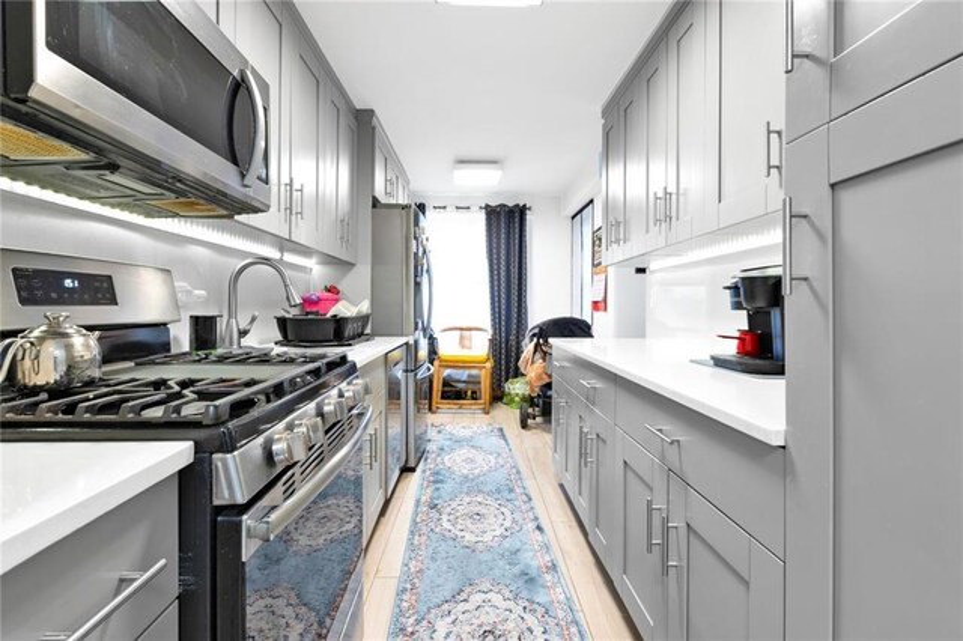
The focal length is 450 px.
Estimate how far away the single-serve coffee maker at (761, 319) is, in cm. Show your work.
Endpoints: (748, 268), (748, 373)
Actual size: about 33.1 cm
Size in the image = 373 - 268 = 105 px
Distance from the camera = focal length * actual size / size in the image = 450 * 33.1 / 105 = 141.9 cm
